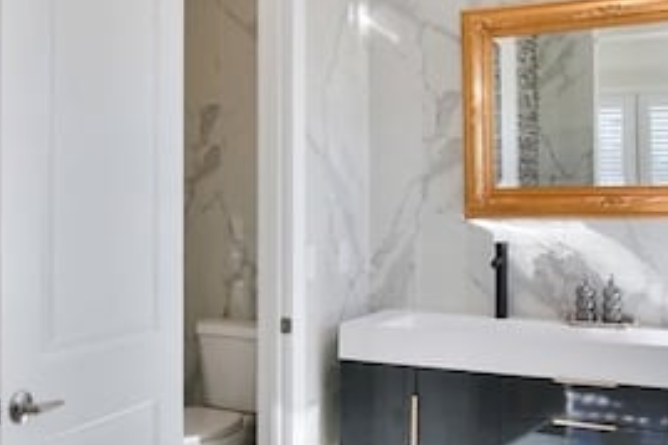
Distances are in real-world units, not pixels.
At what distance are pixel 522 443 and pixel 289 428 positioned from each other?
2.60ft

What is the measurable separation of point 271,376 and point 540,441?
0.92 meters

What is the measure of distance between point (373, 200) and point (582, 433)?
1272mm

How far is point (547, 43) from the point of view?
11.4 feet

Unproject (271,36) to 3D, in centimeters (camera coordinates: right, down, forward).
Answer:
(-22, -65, 318)

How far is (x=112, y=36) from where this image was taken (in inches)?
86.5

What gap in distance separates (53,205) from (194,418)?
180cm

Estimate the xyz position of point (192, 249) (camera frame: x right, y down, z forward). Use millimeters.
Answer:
(-630, 121, 4036)

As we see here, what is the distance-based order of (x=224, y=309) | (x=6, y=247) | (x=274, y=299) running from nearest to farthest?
(x=6, y=247)
(x=274, y=299)
(x=224, y=309)

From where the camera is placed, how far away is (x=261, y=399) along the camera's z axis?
3.27m

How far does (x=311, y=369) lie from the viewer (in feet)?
10.9

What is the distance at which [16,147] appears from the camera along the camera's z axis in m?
1.89

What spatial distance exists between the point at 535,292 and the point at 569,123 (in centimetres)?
64

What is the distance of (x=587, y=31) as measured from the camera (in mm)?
3412

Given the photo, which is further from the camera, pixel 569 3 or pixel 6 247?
pixel 569 3

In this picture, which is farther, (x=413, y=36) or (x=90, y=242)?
(x=413, y=36)

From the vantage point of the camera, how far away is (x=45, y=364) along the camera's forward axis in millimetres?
1991

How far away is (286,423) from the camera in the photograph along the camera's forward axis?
3.25 meters

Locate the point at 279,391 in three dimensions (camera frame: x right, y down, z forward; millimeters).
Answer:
(-197, 593, 3240)

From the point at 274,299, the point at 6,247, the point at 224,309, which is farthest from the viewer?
the point at 224,309

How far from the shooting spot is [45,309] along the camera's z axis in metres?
1.99

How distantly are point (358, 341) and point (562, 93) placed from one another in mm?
1186
